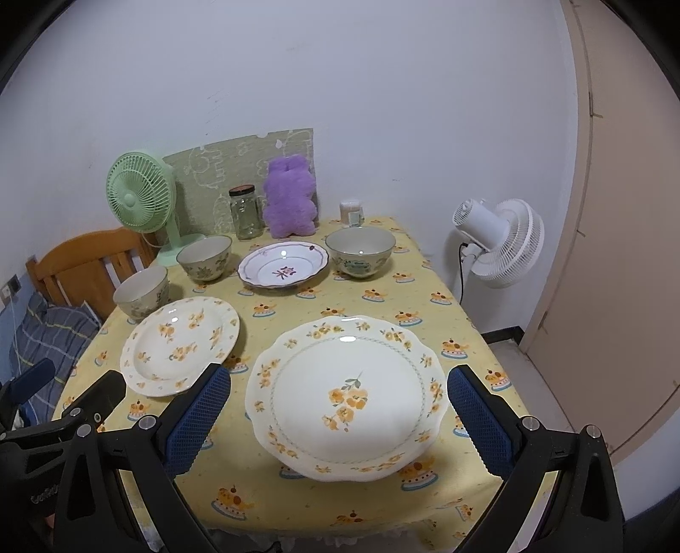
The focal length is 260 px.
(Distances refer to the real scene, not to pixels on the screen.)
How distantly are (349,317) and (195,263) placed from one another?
0.315 m

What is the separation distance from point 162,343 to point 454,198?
0.888 meters

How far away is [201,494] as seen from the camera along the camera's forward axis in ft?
0.582

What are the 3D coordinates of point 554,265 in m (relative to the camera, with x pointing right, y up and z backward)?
(0.986, 0.118, -0.889)

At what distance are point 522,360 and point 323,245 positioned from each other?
1.246m

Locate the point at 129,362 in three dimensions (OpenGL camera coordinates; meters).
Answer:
(-0.303, -0.103, -0.282)

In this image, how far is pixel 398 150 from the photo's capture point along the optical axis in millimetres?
676

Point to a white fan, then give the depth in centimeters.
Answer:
(496, 238), 63.6 centimeters

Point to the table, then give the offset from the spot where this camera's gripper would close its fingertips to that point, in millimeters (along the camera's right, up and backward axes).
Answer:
(467, 322), offset (203, -12, -247)

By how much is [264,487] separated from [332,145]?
757 millimetres

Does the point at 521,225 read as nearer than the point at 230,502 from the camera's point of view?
No

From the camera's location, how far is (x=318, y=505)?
0.181 meters

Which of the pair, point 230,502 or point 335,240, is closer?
point 230,502

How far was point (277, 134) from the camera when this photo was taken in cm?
61.8

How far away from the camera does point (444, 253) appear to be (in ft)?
2.909

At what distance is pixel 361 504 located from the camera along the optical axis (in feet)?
0.589

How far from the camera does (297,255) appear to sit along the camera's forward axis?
0.558 meters

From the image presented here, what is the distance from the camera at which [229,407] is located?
27.3 cm

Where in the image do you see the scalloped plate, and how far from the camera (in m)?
(346, 395), 0.282 m

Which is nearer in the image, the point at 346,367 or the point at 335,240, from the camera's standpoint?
the point at 346,367
